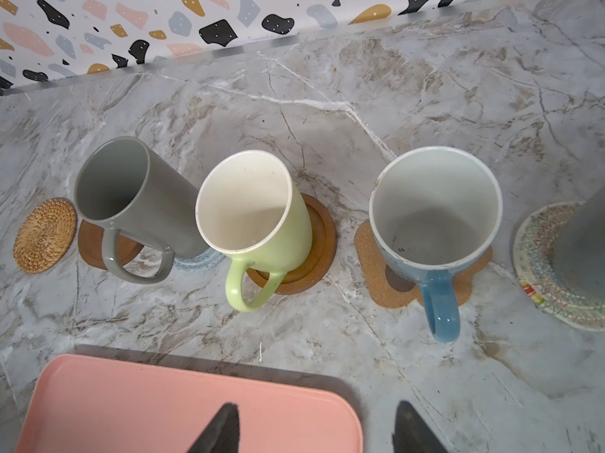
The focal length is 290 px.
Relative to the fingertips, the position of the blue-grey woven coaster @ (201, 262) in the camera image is higher.
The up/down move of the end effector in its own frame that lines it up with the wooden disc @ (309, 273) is 3 in down.
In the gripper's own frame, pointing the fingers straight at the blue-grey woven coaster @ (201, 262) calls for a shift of 5 in to the left and 3 in down.
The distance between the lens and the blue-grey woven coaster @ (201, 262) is 14 in.
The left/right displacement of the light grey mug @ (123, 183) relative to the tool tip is 7 in to the left.
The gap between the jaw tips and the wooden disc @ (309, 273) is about 8 in.
